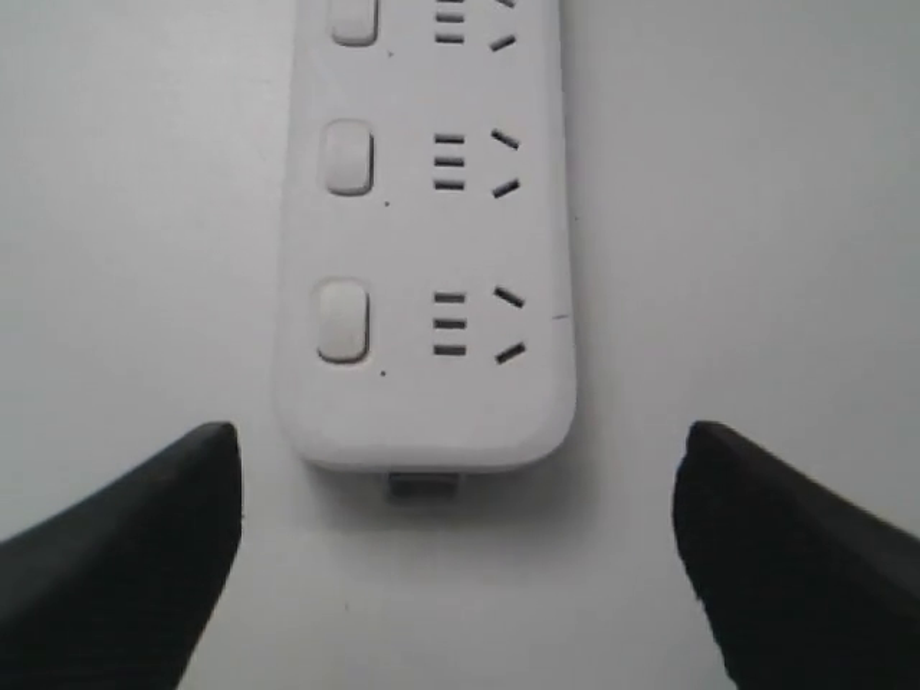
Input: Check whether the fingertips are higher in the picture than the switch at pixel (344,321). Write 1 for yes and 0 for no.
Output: 0
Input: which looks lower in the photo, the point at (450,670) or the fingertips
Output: the point at (450,670)
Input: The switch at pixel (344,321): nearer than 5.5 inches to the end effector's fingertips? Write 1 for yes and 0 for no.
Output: 1
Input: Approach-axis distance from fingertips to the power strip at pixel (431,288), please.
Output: 62 millimeters
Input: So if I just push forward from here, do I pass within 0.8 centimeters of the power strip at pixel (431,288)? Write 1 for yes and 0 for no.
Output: 0
